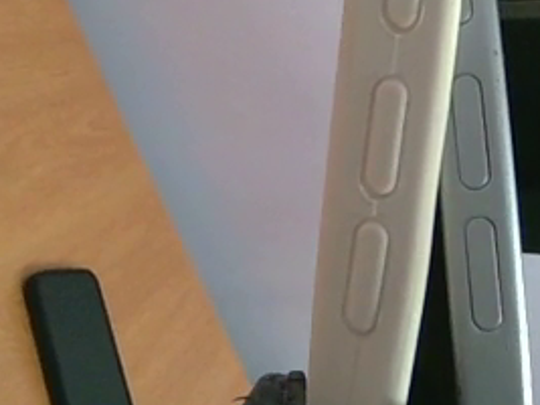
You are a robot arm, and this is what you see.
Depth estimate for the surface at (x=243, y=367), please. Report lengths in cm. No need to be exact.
89cm
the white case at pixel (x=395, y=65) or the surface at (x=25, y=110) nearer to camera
the white case at pixel (x=395, y=65)
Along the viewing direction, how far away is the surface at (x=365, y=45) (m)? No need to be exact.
0.08m
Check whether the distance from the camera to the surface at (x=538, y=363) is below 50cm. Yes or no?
no
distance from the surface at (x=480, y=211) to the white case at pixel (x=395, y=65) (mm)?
27mm
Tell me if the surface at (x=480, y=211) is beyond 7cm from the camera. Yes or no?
yes
